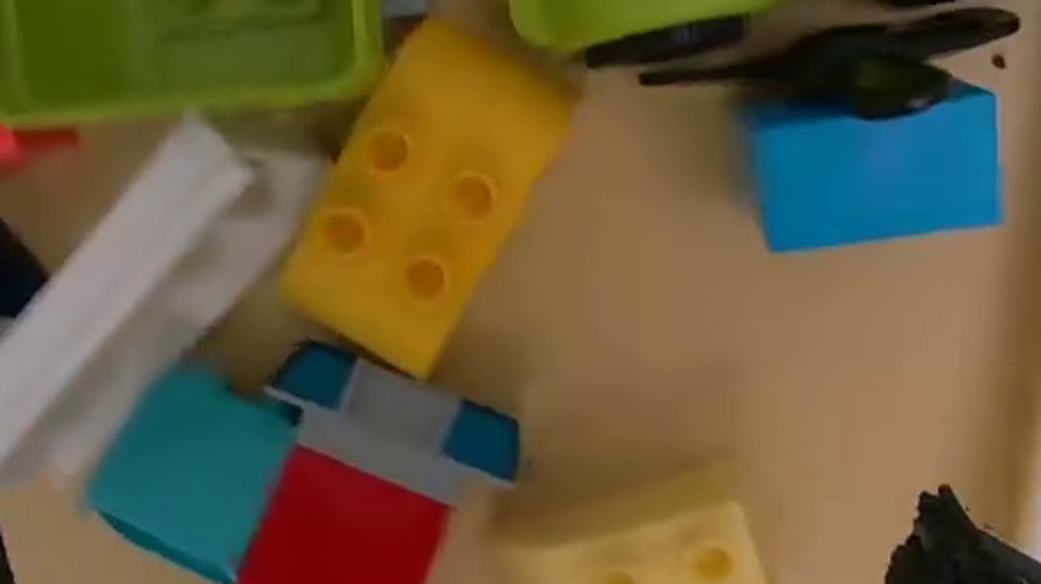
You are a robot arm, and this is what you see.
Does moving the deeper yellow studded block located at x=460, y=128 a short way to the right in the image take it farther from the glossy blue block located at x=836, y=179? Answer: no
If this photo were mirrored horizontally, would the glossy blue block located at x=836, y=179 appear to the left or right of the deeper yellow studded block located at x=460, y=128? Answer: left
